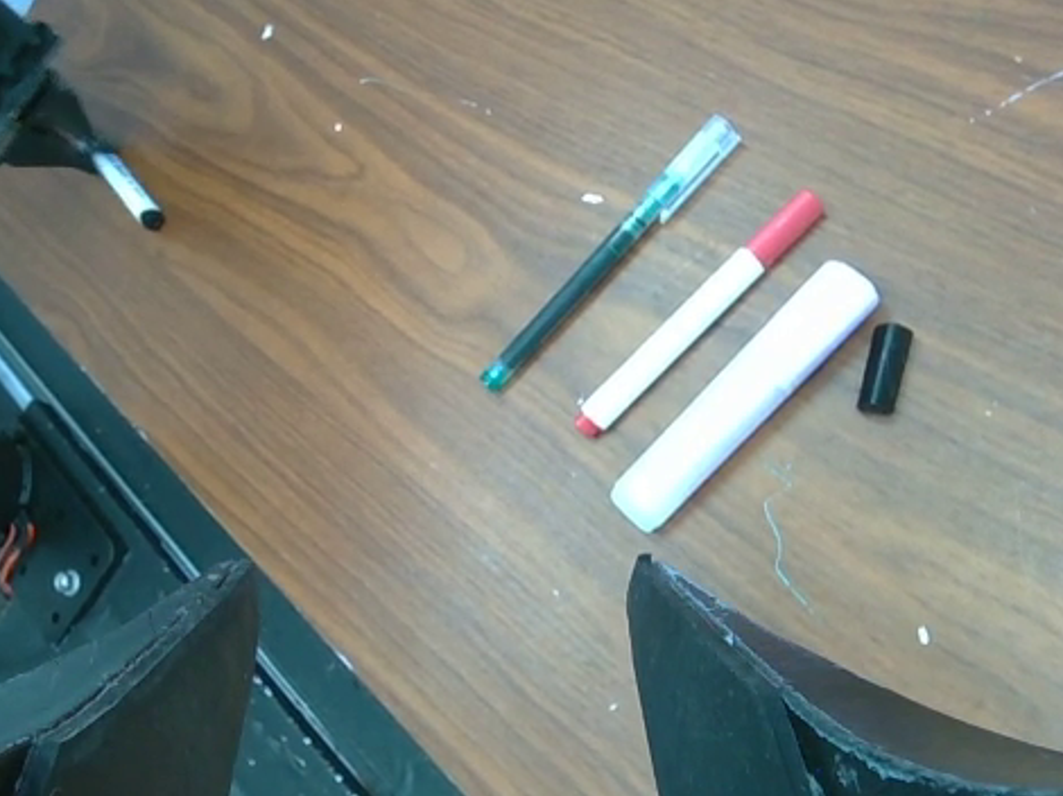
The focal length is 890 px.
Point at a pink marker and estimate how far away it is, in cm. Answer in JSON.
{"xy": [799, 213], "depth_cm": 32.7}
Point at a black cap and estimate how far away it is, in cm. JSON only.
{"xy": [889, 338], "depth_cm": 30.5}
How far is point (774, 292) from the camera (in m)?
0.336
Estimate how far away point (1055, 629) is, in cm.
27.7
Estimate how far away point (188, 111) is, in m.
0.511
